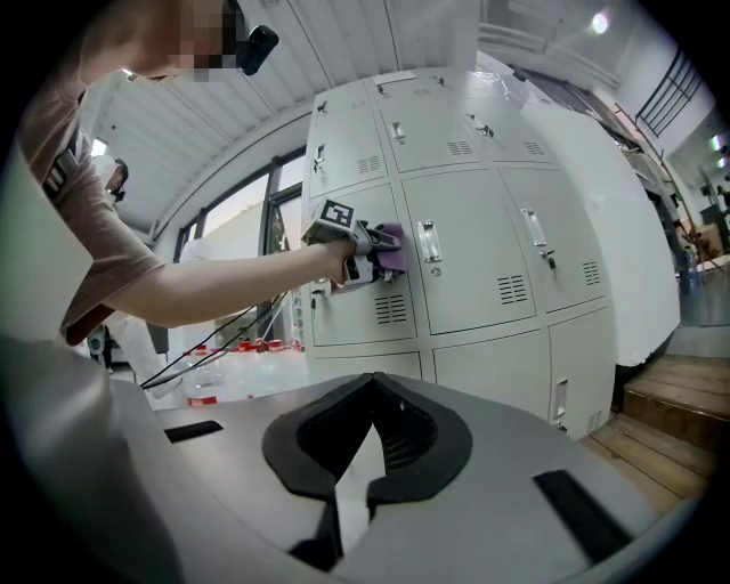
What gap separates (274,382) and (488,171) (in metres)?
1.136

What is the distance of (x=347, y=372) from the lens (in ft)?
1.292

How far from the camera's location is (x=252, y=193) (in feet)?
5.707

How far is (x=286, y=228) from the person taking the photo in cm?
158.2

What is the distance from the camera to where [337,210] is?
0.910ft

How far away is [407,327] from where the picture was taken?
0.377 metres

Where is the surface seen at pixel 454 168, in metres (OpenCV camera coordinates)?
(0.240, -0.350, 0.403)

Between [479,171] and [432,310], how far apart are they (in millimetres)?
420

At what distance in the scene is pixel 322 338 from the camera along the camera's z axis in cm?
42.4

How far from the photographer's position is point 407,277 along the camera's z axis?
394mm

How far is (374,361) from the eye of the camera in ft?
1.257

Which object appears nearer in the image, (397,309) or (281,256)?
(281,256)

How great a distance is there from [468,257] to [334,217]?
0.304 m

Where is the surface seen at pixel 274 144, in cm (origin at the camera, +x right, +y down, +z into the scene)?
(-112.8, -172.5, 150.7)

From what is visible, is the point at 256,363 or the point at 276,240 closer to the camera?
the point at 256,363

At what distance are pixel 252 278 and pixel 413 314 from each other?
319 millimetres

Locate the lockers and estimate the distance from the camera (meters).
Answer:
[457,262], 0.369 meters

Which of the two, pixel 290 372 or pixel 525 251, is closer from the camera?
pixel 525 251
